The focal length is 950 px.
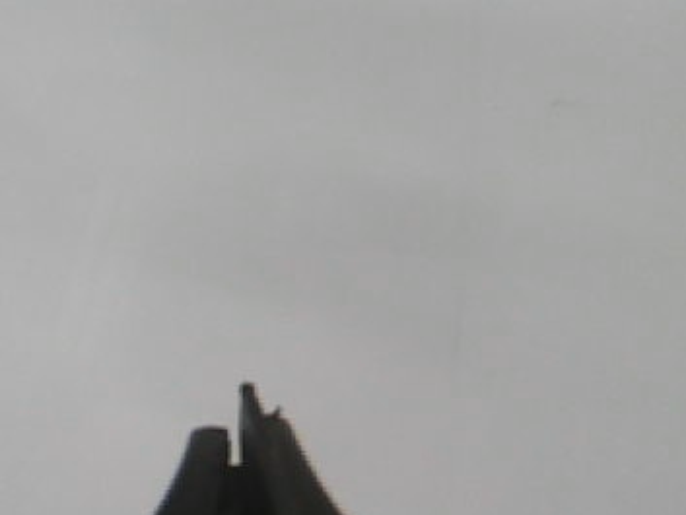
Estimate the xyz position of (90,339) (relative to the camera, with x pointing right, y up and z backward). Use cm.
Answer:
(-11.0, -3.6, -41.0)

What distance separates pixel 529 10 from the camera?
1.171ft

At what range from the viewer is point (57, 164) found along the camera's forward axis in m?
0.39

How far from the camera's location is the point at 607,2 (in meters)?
0.35

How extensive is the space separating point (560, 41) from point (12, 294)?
0.25m

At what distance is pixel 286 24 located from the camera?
36.7 centimetres

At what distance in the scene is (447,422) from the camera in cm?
40.2

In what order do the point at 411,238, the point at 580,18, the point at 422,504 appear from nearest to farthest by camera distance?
1. the point at 580,18
2. the point at 411,238
3. the point at 422,504

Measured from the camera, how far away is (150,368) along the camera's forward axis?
41.0cm

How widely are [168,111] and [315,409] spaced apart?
0.456 feet

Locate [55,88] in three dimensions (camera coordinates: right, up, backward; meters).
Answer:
(-0.118, 0.070, -0.382)

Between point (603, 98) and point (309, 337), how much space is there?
145 mm

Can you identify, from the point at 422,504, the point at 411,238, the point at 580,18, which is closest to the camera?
the point at 580,18

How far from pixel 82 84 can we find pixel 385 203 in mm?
132

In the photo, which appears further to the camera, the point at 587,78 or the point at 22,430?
the point at 22,430

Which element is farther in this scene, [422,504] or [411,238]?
[422,504]

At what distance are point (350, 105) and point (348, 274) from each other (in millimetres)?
68

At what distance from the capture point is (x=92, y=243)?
398 millimetres

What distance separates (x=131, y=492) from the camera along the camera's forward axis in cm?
42.7

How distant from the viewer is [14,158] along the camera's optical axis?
1.282 ft

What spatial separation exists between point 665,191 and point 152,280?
0.665 ft

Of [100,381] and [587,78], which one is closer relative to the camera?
[587,78]

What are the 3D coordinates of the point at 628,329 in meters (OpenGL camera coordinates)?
(0.108, -0.027, -0.383)
